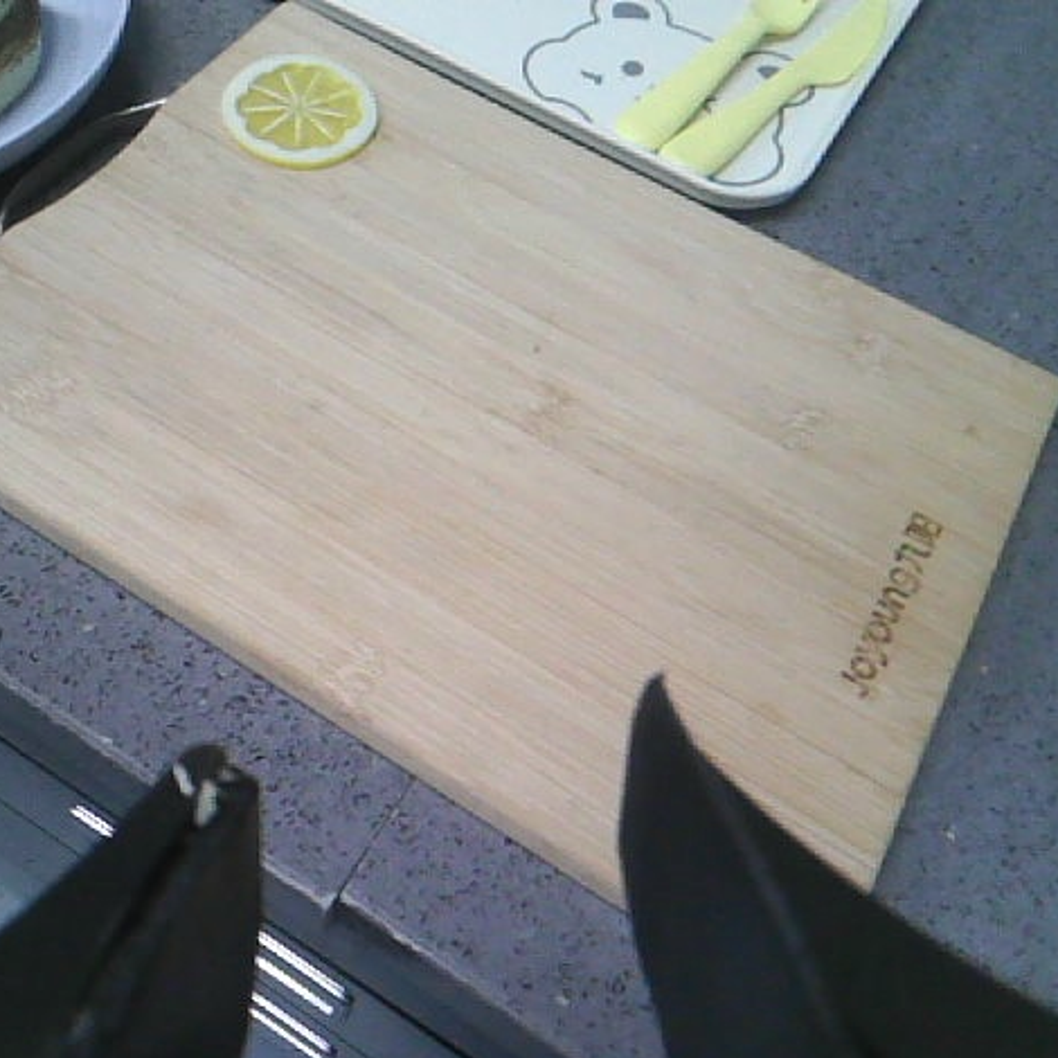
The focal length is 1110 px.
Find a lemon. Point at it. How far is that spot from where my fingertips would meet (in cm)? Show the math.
Where the fingertips would meet: at (440, 818), depth: about 11.7 cm
Lemon: at (300, 111), depth: about 41.2 cm
Forward = object depth - fingertip depth = 41.2 - 11.7 = 29.5 cm
Right of the fingertips: about -4.4 cm
Down from the fingertips: about -18.1 cm
Straight-line distance = sqrt(forward^2 + right^2 + down^2) = sqrt(29.5^2 + (-4.4)^2 + (-18.1)^2) = 34.9 cm
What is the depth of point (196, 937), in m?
0.083
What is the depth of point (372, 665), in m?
0.307
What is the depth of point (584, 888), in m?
0.296
